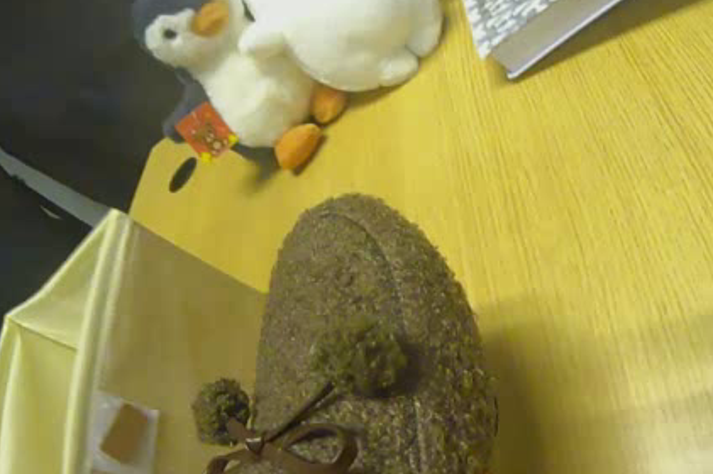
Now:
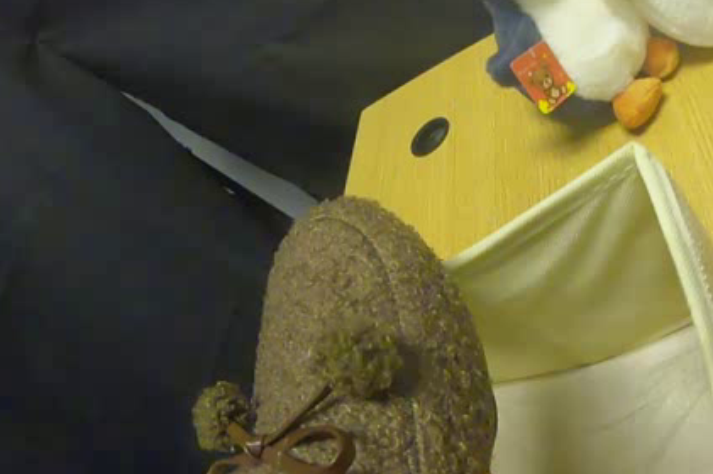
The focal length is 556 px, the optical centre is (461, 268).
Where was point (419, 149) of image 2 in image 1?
[173, 186]
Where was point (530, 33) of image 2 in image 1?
[198, 95]
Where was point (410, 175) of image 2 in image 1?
[169, 208]
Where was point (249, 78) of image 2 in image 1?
[62, 116]
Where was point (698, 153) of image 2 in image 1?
[327, 187]
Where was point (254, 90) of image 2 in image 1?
[66, 126]
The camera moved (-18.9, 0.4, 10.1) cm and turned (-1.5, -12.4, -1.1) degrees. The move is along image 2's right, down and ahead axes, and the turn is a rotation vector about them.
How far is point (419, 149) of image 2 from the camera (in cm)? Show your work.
Same point in image 1: (173, 186)
Lens distortion: too large to triangulate
Estimated depth ≈ 63.4 cm
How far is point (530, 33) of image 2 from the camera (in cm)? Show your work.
Same point in image 1: (198, 95)
Lens distortion: too large to triangulate
Estimated depth ≈ 37.8 cm
